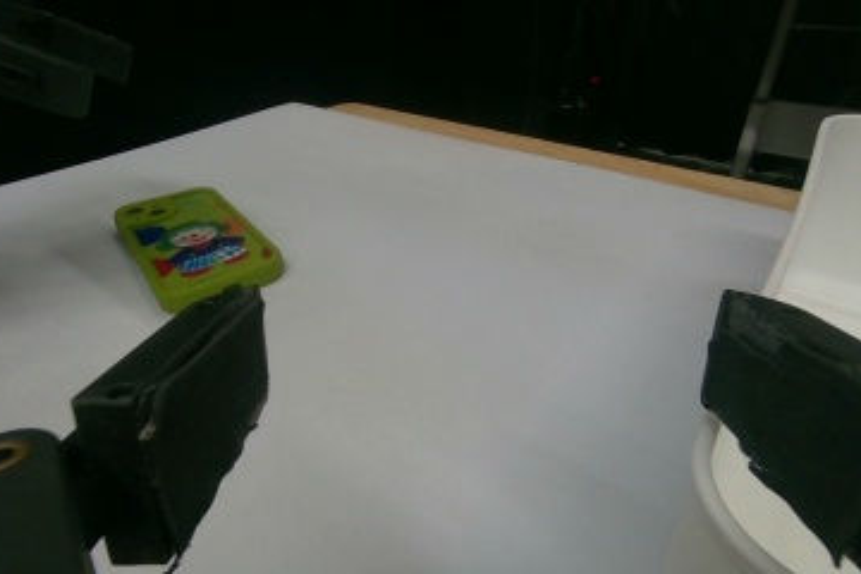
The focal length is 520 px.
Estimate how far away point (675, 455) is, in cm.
20.6
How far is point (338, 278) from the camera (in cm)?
32.0
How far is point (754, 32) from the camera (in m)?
1.678
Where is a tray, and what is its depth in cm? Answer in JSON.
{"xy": [847, 202], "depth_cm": 27.2}
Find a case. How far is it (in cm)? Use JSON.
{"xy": [199, 252], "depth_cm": 33.0}
